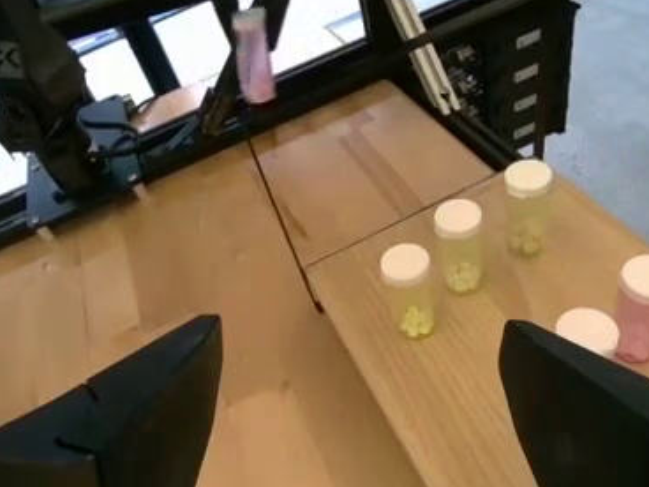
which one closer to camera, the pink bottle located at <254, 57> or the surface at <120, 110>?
I'd say the pink bottle located at <254, 57>.

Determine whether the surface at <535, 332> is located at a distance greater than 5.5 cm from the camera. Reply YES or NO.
YES.

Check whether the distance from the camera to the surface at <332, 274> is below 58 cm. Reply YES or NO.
YES.

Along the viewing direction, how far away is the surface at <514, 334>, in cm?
I'd say 10.3 cm.

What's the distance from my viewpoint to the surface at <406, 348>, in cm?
Approximately 34.9 cm.

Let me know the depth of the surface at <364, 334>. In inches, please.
I'd say 14.3 in.

